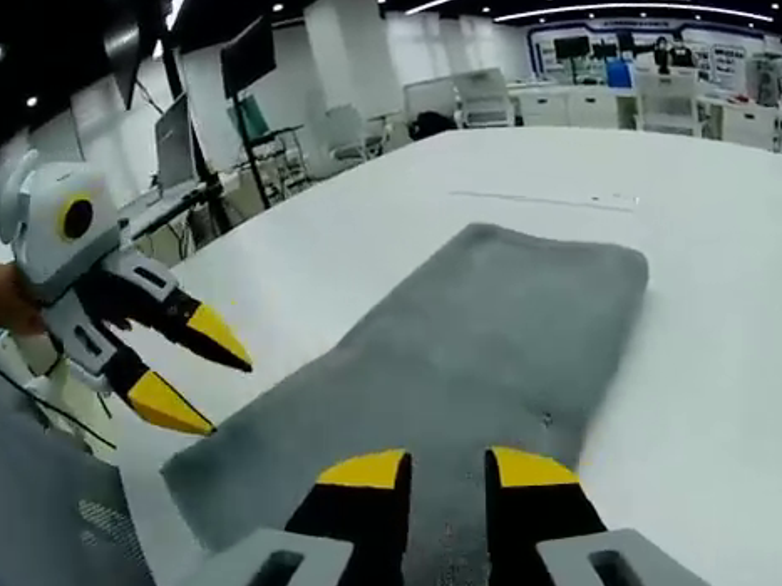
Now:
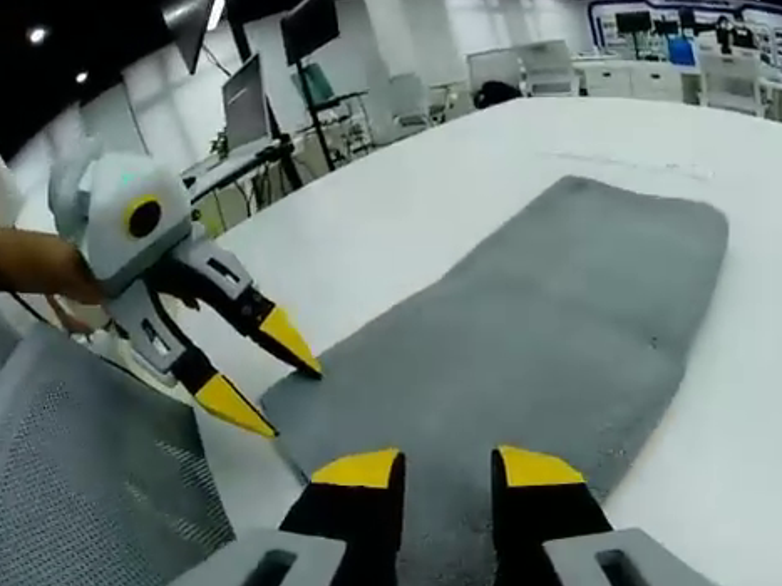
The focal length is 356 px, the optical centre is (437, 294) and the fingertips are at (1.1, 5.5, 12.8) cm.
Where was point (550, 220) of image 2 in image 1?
[450, 276]
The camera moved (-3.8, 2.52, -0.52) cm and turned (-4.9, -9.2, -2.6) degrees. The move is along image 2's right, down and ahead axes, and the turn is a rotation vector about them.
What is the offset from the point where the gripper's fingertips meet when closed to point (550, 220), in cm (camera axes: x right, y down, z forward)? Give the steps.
Match in image 1: (450, 276)
Lens distortion: too large to triangulate
Estimated depth: about 31.0 cm
Right of the camera: about 10.3 cm
Down from the camera: about -6.8 cm
Offset = (right, down, depth) - fingertips = (10.3, -6.8, 31.0) - (1.1, 5.5, 12.8) = (9.2, -12.3, 18.2) cm
Between the fingers? no
